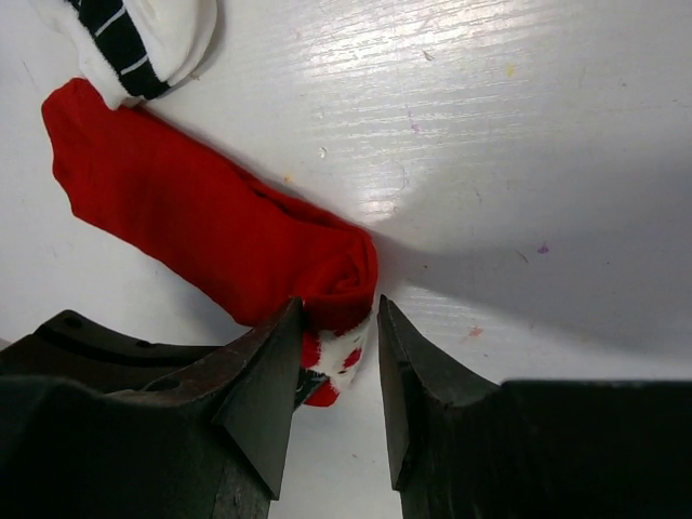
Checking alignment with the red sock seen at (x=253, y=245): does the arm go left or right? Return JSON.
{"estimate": "left"}

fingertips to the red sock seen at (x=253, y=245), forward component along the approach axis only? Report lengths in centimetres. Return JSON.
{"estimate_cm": 4.1}

